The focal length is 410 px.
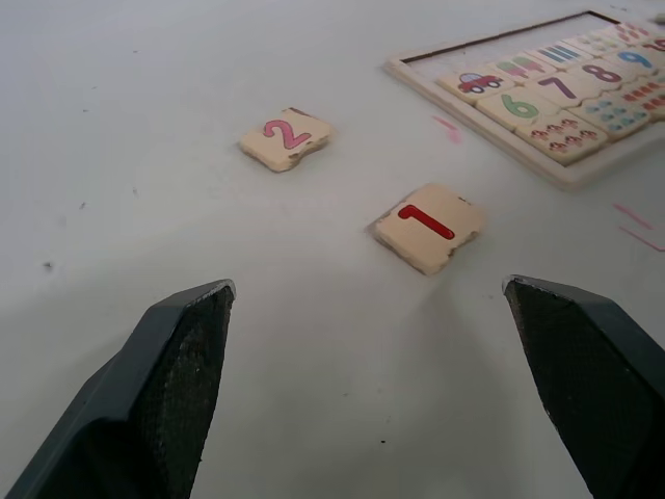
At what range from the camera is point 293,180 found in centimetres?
16.0

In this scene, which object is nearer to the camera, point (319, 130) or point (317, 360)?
point (317, 360)

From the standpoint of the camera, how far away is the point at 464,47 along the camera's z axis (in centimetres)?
24.6

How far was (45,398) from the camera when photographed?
9.9 cm

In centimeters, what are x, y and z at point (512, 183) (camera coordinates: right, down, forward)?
(7.4, -2.7, 16.9)

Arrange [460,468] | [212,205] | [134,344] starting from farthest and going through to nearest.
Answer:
[212,205], [460,468], [134,344]

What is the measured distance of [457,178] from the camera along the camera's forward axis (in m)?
0.168

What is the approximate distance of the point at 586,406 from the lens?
0.071m

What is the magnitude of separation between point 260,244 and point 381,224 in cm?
4.3

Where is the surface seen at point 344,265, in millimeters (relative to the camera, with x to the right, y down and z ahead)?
(3, 6, 135)

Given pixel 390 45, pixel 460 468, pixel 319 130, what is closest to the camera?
pixel 460 468

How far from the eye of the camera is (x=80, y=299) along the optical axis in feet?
0.386

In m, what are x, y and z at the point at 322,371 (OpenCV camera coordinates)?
(-0.003, 0.033, 0.110)

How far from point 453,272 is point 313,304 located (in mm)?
48

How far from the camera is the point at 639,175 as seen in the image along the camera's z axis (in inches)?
7.04

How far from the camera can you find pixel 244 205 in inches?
5.86

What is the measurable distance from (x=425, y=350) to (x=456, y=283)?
28 millimetres

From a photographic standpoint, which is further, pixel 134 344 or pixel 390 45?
pixel 390 45

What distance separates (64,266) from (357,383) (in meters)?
0.095

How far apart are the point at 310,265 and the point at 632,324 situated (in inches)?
3.44

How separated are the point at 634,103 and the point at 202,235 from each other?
22.7 cm

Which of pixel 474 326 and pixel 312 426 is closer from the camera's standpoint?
pixel 312 426

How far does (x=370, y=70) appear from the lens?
221mm
